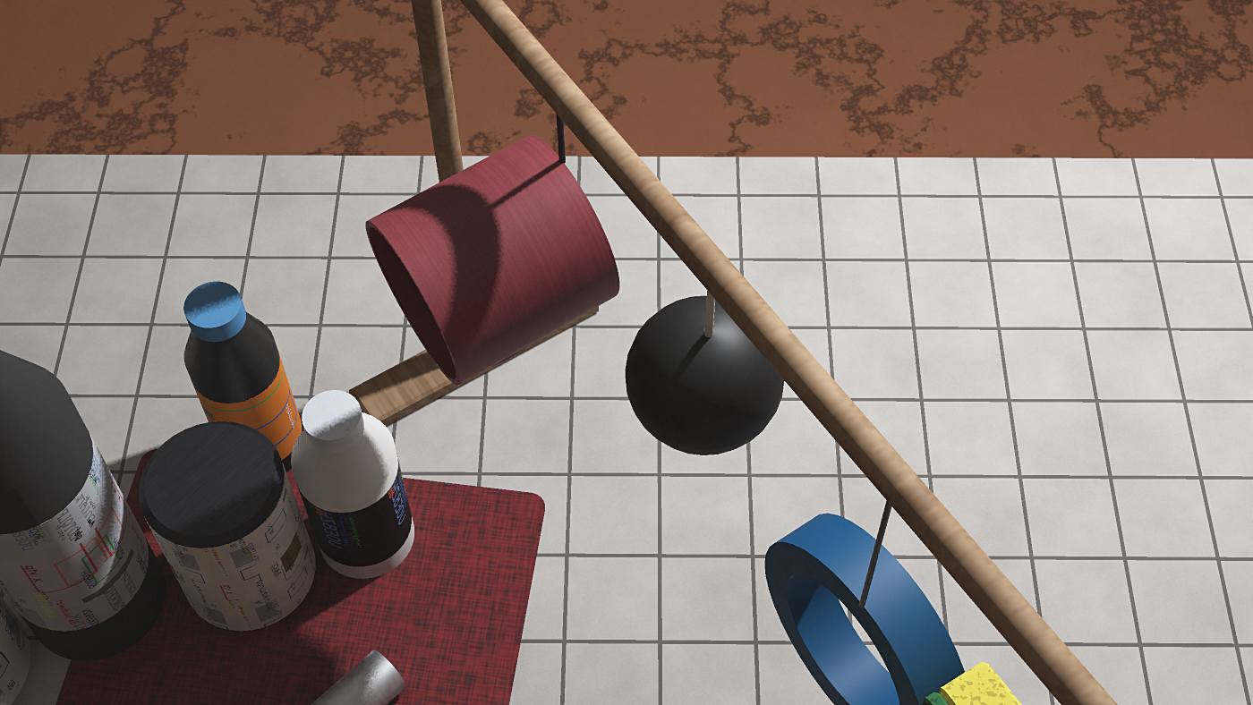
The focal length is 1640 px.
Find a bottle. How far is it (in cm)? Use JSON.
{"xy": [238, 367], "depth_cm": 87.7}
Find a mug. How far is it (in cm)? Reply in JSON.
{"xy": [494, 258], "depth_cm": 69.4}
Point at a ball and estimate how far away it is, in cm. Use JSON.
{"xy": [700, 380], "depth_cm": 65.4}
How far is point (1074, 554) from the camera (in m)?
0.938
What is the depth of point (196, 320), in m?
0.854
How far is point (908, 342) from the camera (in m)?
1.020
